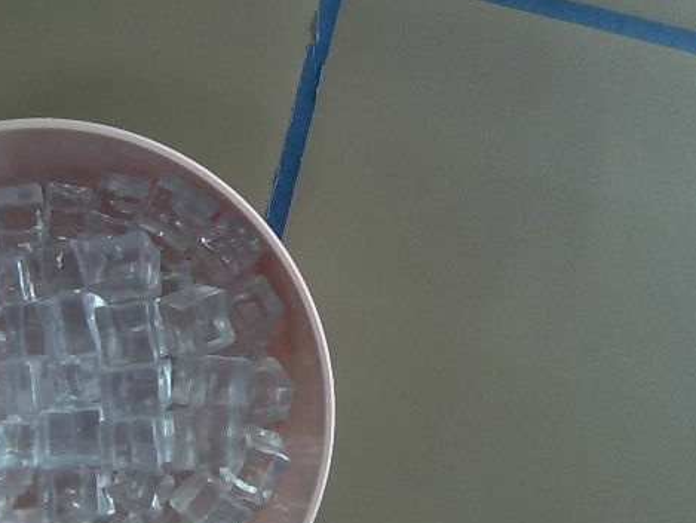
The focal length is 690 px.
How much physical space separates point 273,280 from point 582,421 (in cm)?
17.3

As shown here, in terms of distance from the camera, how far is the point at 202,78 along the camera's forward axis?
12.88 inches

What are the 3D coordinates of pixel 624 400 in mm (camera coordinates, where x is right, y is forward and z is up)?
(133, 339, -67)

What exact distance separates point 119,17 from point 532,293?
9.42 inches

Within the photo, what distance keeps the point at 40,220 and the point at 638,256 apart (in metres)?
0.273

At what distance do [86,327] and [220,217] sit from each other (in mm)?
70

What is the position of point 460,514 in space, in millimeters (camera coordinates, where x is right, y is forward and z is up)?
(55, 337, -123)

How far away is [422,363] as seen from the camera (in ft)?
1.098

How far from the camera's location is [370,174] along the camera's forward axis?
0.332 m

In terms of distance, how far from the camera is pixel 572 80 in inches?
13.15

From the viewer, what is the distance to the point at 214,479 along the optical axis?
0.282m

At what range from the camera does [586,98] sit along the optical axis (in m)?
0.334

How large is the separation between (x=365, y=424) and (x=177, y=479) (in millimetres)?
95

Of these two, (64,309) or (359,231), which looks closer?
(64,309)

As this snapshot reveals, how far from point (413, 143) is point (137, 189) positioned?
13.3 centimetres

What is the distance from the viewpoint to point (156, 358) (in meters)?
0.270

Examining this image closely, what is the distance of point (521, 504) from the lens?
33.8 centimetres

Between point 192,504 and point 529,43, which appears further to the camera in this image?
point 529,43

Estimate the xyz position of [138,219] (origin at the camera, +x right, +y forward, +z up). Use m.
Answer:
(-0.085, 0.273, 0.017)

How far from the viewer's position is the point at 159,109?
1.072 ft

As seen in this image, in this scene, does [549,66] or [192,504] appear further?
[549,66]
